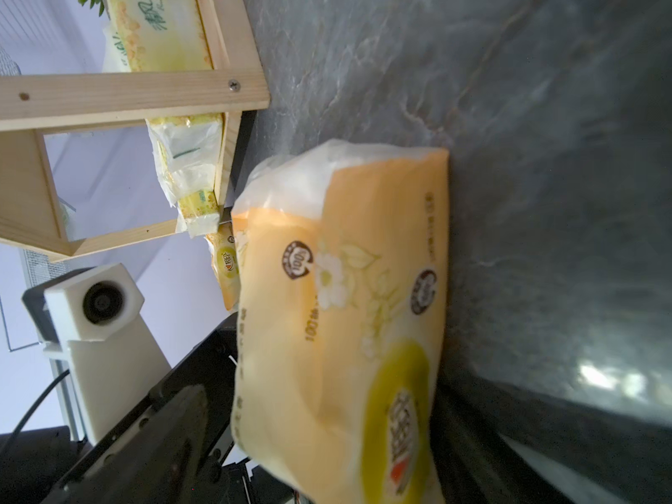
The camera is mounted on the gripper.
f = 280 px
**Quick one: depth of the spot at pixel column 61, row 229?**
32.7 centimeters

**Estimate how far from the lens the spot at pixel column 455, row 349 is.**
9.0 centimeters

**depth from camera for the spot at pixel column 447, row 173**
7.6 centimeters

**Between the spot at pixel column 156, row 69 and the spot at pixel column 455, row 349, what's the distance?**
19.5 centimeters

**Looking at this photo, is the spot at pixel column 89, row 356 or the spot at pixel column 156, row 69 farther from where the picture was taken?**
the spot at pixel column 156, row 69

**The spot at pixel column 138, row 36 vs the spot at pixel column 425, row 473, which is nearer the lens?**
the spot at pixel column 425, row 473

